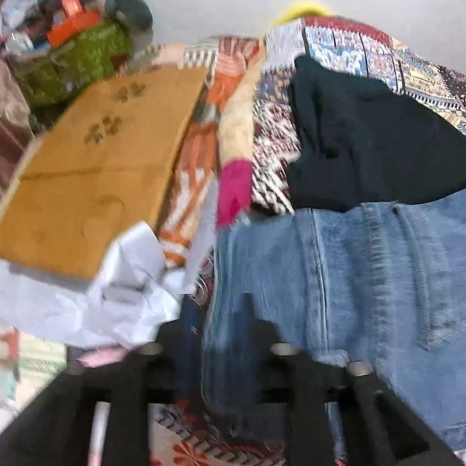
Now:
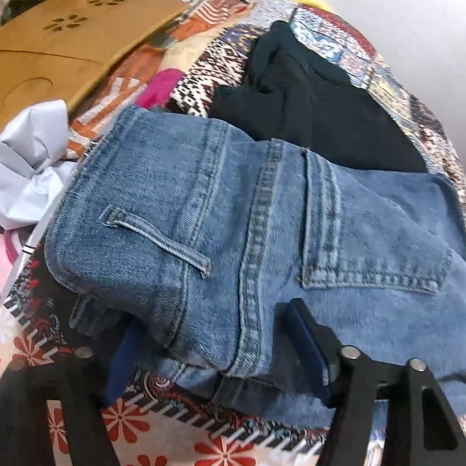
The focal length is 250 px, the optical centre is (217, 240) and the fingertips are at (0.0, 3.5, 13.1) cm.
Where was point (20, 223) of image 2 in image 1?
[142, 344]
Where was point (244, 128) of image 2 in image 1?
[329, 206]
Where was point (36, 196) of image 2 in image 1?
[154, 319]
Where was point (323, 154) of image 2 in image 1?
[404, 196]
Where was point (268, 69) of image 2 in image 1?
[322, 123]
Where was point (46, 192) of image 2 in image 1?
[162, 312]
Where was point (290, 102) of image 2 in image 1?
[359, 159]
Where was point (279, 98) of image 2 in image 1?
[348, 158]
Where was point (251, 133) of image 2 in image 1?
[337, 207]
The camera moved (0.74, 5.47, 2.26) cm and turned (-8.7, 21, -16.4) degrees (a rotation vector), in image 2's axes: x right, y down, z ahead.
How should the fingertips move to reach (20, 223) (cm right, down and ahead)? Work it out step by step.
Match in image 1: (142, 344)
Lens distortion: too large to triangulate
Depth by eye: about 18.0 cm
Right of the camera: about -18.5 cm
Down from the camera: about -1.6 cm
From the fingertips = (right, down, depth) - fingertips = (-18.5, -1.6, 18.0) - (0.0, 3.5, 13.1) = (-18.5, -5.1, 4.9) cm
Is that point where the fingertips would close? no
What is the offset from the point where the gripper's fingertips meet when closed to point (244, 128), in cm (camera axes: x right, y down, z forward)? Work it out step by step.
Match in image 1: (329, 206)
Lens distortion: too large to triangulate
Depth by eye: about 21.0 cm
Right of the camera: about 2.4 cm
Down from the camera: about -10.2 cm
From the fingertips = (right, down, depth) - fingertips = (2.4, -10.2, 21.0) - (0.0, 3.5, 13.1) = (2.4, -13.7, 7.9) cm
Is that point where the fingertips would close? no
